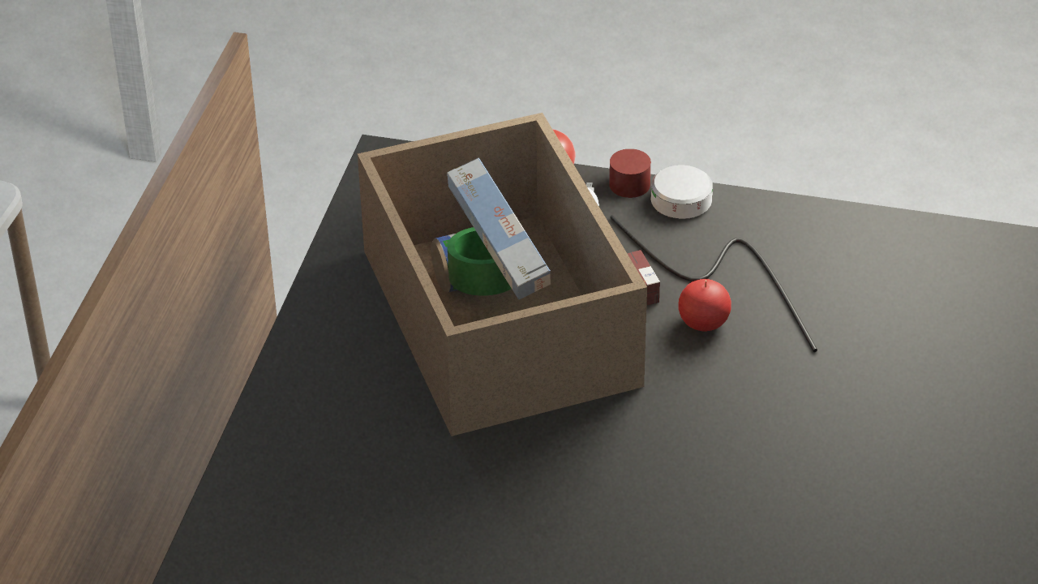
<question>At what distance from the camera does pixel (486, 160) appear? I need it in metres. Digits only.</question>
<answer>3.22</answer>
<question>depth from camera for the can at (681, 191)
I need it in metres. Digits only.</question>
<answer>3.30</answer>
<question>What's the camera depth reading for pixel (538, 360)? I need it in metres. Digits only.</question>
<answer>2.97</answer>
<question>Camera distance of the cylinder at (630, 173)? I need it in metres. Digits only.</question>
<answer>3.32</answer>
<question>How far does the camera sit from the box at (499, 229)? I need it in metres. Digits only.</question>
<answer>3.04</answer>
<question>What's the depth of pixel (122, 446) in this frame? I need it in metres. Digits only.</question>
<answer>3.14</answer>
